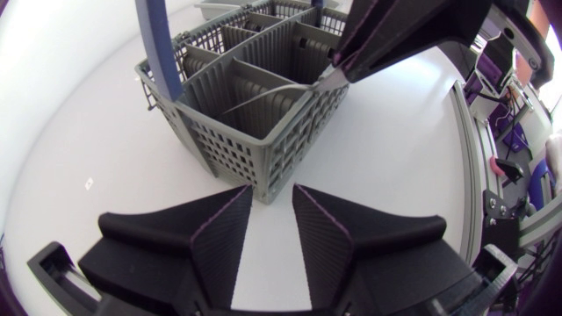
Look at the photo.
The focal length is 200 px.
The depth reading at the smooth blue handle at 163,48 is 3.3 inches.
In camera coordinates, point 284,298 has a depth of 5.6 inches.
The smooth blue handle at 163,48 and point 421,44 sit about 5.0 inches from each other.
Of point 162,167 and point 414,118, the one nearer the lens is point 162,167.
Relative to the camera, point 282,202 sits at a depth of 7.8 inches.
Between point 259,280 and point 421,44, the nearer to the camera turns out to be point 421,44.
